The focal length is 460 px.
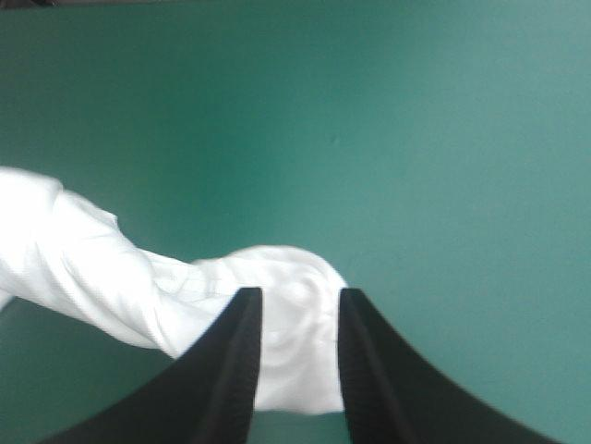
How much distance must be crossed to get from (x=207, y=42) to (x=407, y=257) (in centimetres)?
24.6

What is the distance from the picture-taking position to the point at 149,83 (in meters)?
0.377

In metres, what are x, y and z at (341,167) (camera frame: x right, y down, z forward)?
(0.032, -0.022, 0.308)

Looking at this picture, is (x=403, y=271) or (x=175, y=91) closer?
(x=403, y=271)

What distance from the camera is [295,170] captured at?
0.314 m

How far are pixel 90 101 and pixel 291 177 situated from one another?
0.629ft

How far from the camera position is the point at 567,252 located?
0.256 meters

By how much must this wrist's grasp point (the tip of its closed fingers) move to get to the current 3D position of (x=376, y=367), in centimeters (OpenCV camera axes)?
(1.3, -0.3, -4.1)

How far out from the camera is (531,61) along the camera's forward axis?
0.316 meters

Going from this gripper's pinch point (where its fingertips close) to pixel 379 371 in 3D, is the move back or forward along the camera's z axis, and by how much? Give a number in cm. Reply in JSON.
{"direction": "back", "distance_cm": 4.2}

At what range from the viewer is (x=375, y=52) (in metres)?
0.346

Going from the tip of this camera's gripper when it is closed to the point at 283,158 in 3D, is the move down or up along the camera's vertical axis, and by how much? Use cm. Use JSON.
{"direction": "up", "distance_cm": 6.1}

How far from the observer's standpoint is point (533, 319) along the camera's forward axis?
24.4 cm

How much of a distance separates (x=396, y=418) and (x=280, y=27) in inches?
14.06

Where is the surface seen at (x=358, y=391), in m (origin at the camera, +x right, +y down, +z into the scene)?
(0.013, 0.039, 0.093)

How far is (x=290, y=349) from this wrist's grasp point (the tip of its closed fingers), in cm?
13.0

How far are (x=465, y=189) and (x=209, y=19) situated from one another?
0.260 meters

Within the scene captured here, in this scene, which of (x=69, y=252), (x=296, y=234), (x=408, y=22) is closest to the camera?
(x=69, y=252)

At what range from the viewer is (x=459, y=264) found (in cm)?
26.4

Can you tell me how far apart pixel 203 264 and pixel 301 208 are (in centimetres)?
7.3

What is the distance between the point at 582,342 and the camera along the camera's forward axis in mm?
235

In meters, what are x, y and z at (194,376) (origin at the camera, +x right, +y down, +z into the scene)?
(-0.017, 0.030, 0.077)

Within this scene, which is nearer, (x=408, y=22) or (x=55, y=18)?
(x=408, y=22)

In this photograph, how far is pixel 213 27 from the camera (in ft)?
1.285

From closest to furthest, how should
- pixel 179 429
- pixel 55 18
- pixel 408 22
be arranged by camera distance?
pixel 179 429
pixel 408 22
pixel 55 18

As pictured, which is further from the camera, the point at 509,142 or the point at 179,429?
the point at 509,142

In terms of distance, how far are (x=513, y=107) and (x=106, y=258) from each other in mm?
267
